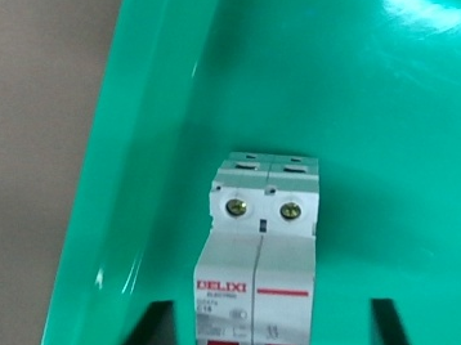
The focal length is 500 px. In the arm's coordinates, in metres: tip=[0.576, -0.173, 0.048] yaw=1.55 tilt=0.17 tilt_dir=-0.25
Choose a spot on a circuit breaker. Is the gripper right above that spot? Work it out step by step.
Circuit breaker: pixel (259, 279)
Going straight down, the gripper lands at: (271, 321)
Offset right in the image: about -0.002 m
Offset up in the image: about 0.025 m
Image right, in the arm's axes = (cos(yaw), sin(yaw)) = (cos(1.55), sin(1.55)) = (0.021, 1.000)
Image up, in the arm's axes = (-sin(yaw), cos(yaw)) = (-1.000, 0.021)
Move = offset right * image right + offset up * image up = -0.002 * (0.021, 1.000) + 0.025 * (-1.000, 0.021) = (-0.025, -0.001) m
Target = tip + move = (0.576, -0.173) + (-0.025, -0.001) = (0.551, -0.174) m
Distance to move = sqrt((-0.025)^2 + (-0.001)^2) = 0.025 m
Lined up (within 0.02 m)? 0.025 >= 0.02, so no
